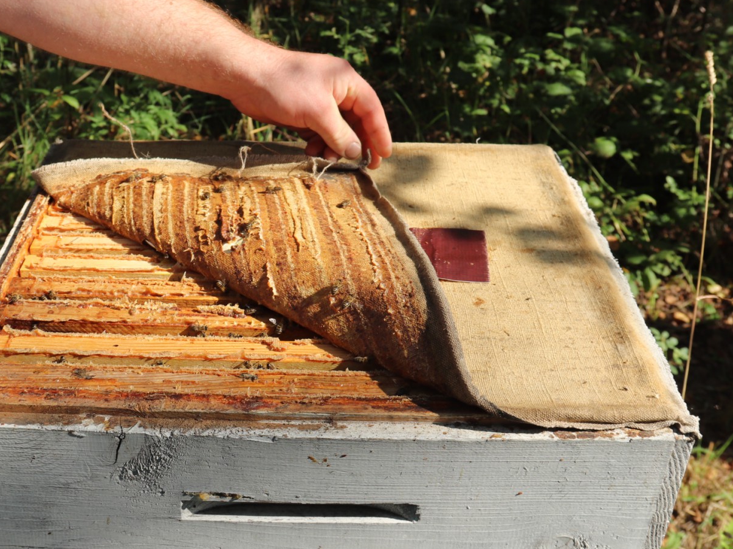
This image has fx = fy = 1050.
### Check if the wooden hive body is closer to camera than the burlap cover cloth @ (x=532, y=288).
yes

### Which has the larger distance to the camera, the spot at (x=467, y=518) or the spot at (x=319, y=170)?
Looks like the spot at (x=319, y=170).

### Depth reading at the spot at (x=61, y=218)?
It's roughly 0.858 m from the lens.

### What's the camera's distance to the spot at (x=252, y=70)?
Close to 0.800 m.

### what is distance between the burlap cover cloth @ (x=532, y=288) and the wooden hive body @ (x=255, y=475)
Roughly 0.257 m in a straight line.

